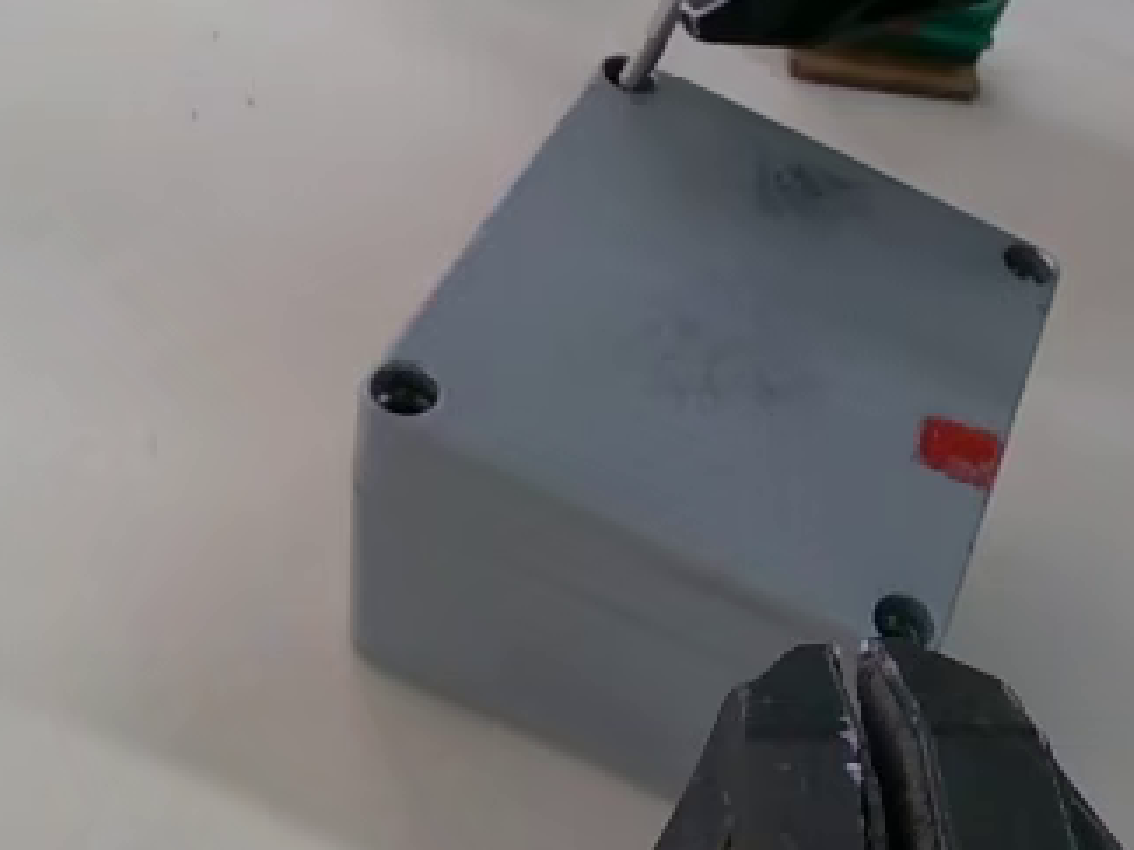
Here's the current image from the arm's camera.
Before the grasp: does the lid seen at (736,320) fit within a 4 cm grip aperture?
no
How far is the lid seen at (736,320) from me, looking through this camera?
6.5 in
